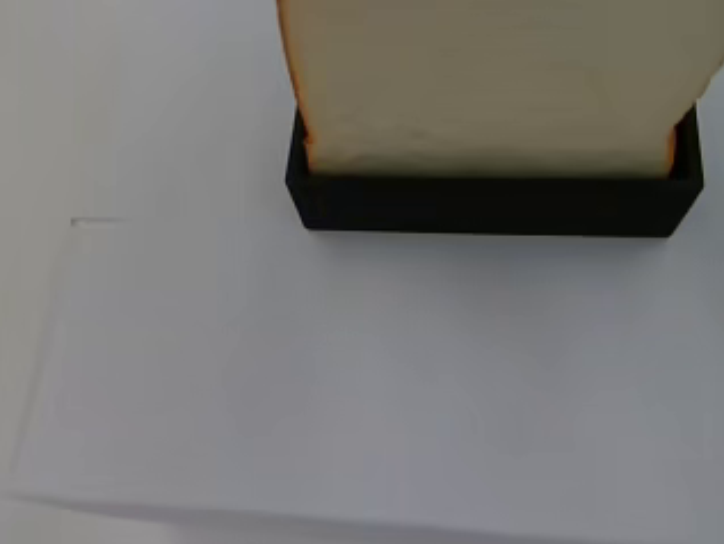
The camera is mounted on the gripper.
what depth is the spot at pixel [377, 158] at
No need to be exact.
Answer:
33 centimetres or so.
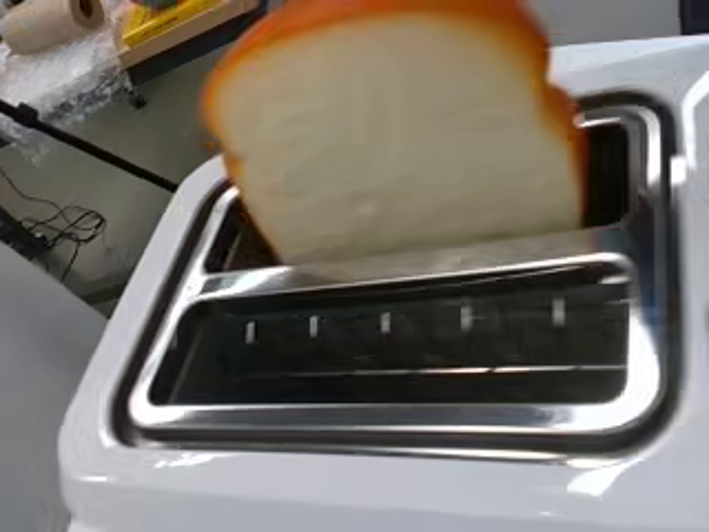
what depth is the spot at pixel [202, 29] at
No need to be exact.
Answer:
79 centimetres or so.
